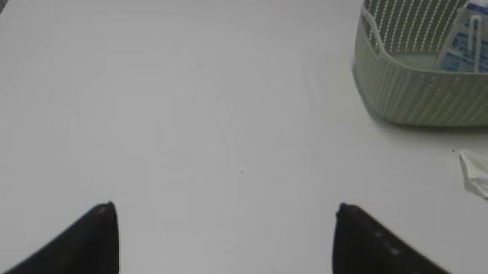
Operator: How far does the TCP still need to travel forward to reach the level of the basket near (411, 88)? Measure in cm. A rough figure will do.
Robot: About 30 centimetres
Operator: Looking down the gripper's axis, how far ahead of the tips is the milk? Measure in cm. A rough figure will do.
Robot: About 36 centimetres
Operator: Which way should I jog the tool to line it up with the milk, left or right?
Robot: Right
Operator: how far is the basket off the gripper centerline, left or right? Measure in cm. A rough figure will do.
Robot: 19 centimetres to the right
